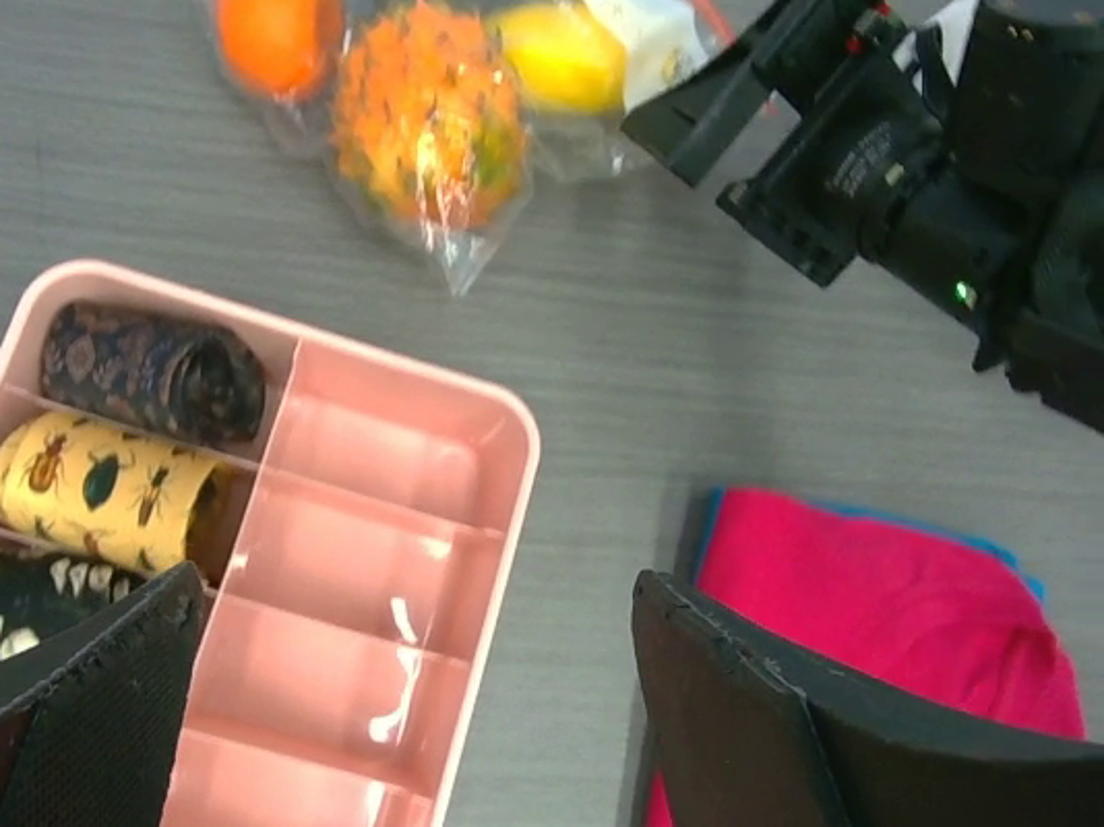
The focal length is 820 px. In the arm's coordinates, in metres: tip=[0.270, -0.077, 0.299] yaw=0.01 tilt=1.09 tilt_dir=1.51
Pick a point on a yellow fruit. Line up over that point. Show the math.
Yellow fruit: pixel (563, 54)
Spot straight below the gripper: (357, 628)
Gap right in the picture ≈ 0.097 m
Gap up in the picture ≈ 0.294 m
Picture right, in the arm's axes = (cos(yaw), sin(yaw)) = (cos(0.01), sin(0.01)) = (1.000, 0.010)
Picture up, in the arm's axes = (-sin(yaw), cos(yaw)) = (-0.010, 1.000)
Move = gap right × picture right + gap up × picture up = 0.097 × (1.000, 0.010) + 0.294 × (-0.010, 1.000) = (0.094, 0.295) m
New position = tip + move = (0.270, -0.077) + (0.094, 0.295) = (0.364, 0.218) m
Distance to move = √(0.094² + 0.295²) = 0.310 m
Already lined up (within 0.02 m)? 0.310 ≥ 0.02, so no
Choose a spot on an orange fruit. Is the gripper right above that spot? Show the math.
Orange fruit: pixel (278, 25)
Spot straight below the gripper: (357, 628)
Gap right in the picture ≈ -0.050 m
Gap up in the picture ≈ 0.294 m
Picture right, in the arm's axes = (cos(yaw), sin(yaw)) = (cos(0.01), sin(0.01)) = (1.000, 0.010)
Picture up, in the arm's axes = (-sin(yaw), cos(yaw)) = (-0.010, 1.000)
Move = gap right × picture right + gap up × picture up = -0.050 × (1.000, 0.010) + 0.294 × (-0.010, 1.000) = (-0.053, 0.293) m
New position = tip + move = (0.270, -0.077) + (-0.053, 0.293) = (0.217, 0.216) m
Distance to move = √((-0.053)² + 0.293²) = 0.298 m
Lined up (within 0.02 m)? 0.298 ≥ 0.02, so no
